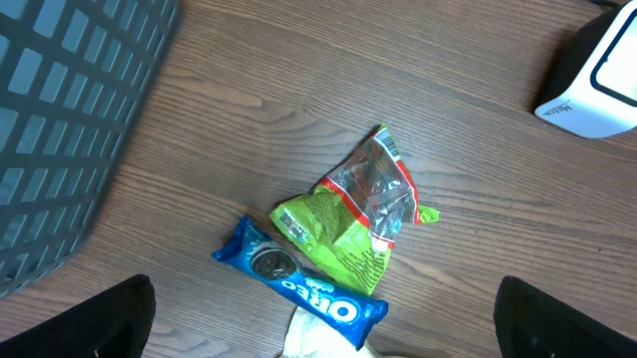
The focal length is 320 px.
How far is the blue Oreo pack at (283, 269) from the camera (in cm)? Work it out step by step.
Physical size ≈ 17.9 cm
Edges: (232, 237), (372, 325)
Size in the image = √((372 − 232)² + (325 − 237)²) = 165 px
Distance from the camera = focal length × physical size / size in the image = 320 × 17.9 / 165 = 34.7 cm
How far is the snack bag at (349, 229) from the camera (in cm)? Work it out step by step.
Physical size ≈ 13.8 cm
Edges: (312, 259), (412, 181)
Size in the image = √((412 − 312)² + (259 − 181)²) = 127 px
Distance from the camera = focal length × physical size / size in the image = 320 × 13.8 / 127 = 34.8 cm
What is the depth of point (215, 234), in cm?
37.3
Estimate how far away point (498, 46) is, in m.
0.392
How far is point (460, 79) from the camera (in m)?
0.390
